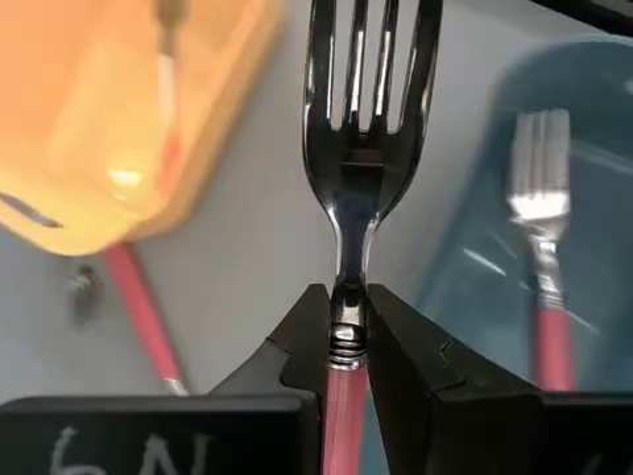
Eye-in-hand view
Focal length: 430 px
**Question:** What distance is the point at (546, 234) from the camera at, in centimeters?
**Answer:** 23.0 centimeters

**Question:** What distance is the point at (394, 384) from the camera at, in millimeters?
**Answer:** 83 millimeters

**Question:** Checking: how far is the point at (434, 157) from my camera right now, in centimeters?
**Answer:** 24.8 centimeters

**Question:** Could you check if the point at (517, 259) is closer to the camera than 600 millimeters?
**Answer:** Yes

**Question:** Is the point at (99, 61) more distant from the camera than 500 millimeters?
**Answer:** No

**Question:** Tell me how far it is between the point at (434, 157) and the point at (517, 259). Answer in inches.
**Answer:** 2.9 inches

